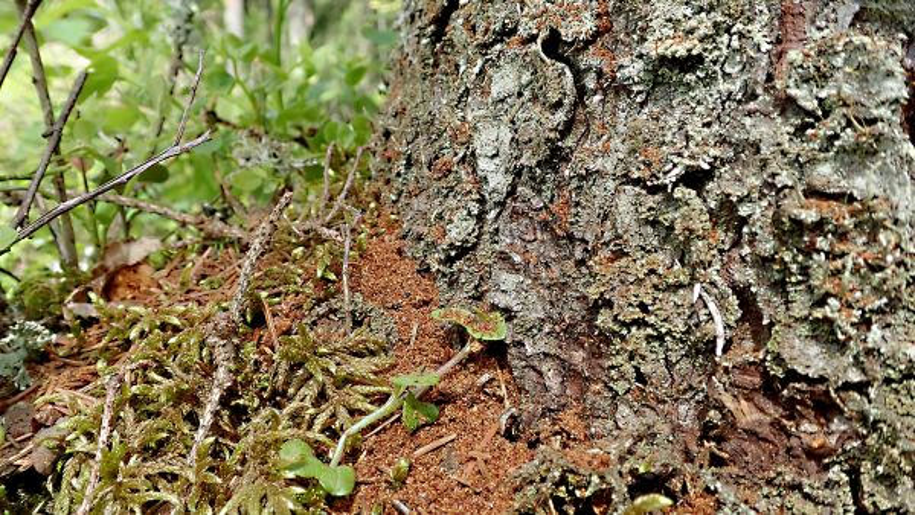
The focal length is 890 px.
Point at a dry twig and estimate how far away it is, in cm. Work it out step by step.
Location: (180, 217)
Opposite edges: (102, 197), (246, 236)
Span in the image = √((246 - 102)² + (236 - 197)²) = 149 px
Actual span ≈ 9.5 cm
Distance from the camera = focal length · actual span / span in the image = 890 · 9.5 / 149 = 56.7 cm
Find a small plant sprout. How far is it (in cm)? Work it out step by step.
Location: (427, 381)
Opposite edges: (331, 465), (497, 313)
Span in the image = √((497 - 331)² + (465 - 313)²) = 225 px
Actual span ≈ 10.9 cm
Distance from the camera = focal length · actual span / span in the image = 890 · 10.9 / 225 = 43.1 cm
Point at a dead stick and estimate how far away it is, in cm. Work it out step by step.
Location: (107, 188)
Opposite edges: (0, 250), (209, 133)
Span in the image = √((209 - 0)² + (250 - 133)²) = 240 px
Actual span ≈ 12.0 cm
Distance from the camera = focal length · actual span / span in the image = 890 · 12.0 / 240 = 44.5 cm
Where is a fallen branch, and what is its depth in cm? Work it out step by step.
Location: (49, 150)
Opposite edges: (16, 227), (84, 70)
Span in the image = √((84 - 16)² + (227 - 70)²) = 171 px
Actual span ≈ 9.5 cm
Distance from the camera = focal length · actual span / span in the image = 890 · 9.5 / 171 = 49.4 cm
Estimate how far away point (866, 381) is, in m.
0.378
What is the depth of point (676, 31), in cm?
39.7
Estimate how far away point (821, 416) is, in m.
0.385
